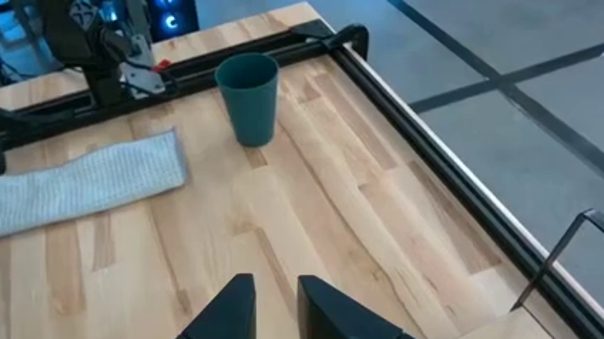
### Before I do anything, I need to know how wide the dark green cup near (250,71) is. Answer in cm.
6.5 cm.

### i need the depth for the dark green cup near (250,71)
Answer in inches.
24.2 in.

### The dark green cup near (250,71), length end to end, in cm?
12.3 cm.

